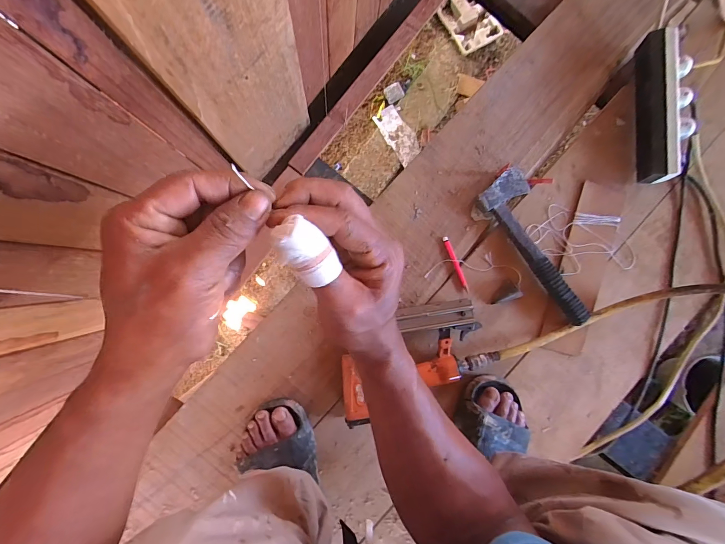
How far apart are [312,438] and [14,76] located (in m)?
0.54

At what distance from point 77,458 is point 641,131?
0.84 metres

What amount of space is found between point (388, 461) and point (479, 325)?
1.063 ft

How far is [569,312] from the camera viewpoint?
59.2cm

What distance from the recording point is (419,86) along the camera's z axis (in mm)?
1451

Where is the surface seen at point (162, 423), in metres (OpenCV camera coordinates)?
(-0.324, 0.246, 0.566)

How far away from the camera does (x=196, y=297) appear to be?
188 millimetres

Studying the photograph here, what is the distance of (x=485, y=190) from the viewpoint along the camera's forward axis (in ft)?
1.96

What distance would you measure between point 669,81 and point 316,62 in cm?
57.2

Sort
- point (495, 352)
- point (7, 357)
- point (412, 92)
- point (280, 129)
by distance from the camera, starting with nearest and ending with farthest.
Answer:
point (7, 357) < point (280, 129) < point (495, 352) < point (412, 92)

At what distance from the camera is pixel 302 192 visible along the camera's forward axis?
22.7cm

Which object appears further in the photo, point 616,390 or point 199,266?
point 616,390

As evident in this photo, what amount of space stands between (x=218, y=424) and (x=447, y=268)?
465mm

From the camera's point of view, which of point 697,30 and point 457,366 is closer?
point 457,366

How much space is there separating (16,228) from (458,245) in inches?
21.63

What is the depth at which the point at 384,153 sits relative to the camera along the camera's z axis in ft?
4.79

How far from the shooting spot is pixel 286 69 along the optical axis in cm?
40.8

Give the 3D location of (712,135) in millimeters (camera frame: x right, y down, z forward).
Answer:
(681, -266, 677)

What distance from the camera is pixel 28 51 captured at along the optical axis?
19.4cm

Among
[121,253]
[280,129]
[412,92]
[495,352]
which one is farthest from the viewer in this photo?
[412,92]

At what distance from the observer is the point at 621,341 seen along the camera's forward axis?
2.060 ft

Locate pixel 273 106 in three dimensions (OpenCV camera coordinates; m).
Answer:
(-0.113, -0.210, 0.443)

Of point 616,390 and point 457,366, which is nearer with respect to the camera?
point 457,366
